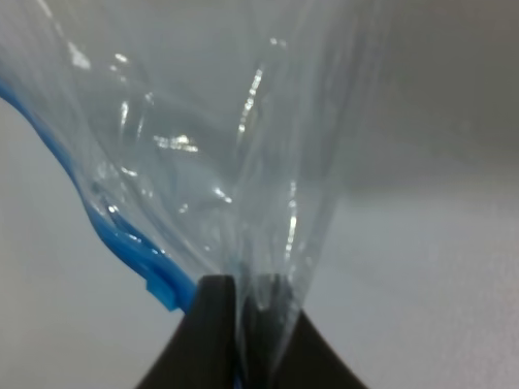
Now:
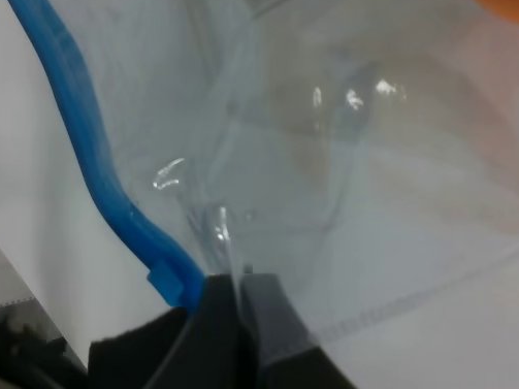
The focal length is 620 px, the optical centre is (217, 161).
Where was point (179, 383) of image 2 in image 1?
on the gripper
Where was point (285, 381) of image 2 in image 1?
on the gripper
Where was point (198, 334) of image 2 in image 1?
on the gripper
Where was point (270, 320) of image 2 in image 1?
on the gripper
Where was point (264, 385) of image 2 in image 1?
on the gripper
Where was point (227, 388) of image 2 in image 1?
on the gripper
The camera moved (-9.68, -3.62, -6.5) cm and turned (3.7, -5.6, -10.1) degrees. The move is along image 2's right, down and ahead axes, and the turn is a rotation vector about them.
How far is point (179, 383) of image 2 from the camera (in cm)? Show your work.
Match in image 1: it moves with the camera, so can't triangulate
Depth: about 8.1 cm
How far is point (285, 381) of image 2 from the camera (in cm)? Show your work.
Match in image 1: it moves with the camera, so can't triangulate
Depth: about 8.2 cm
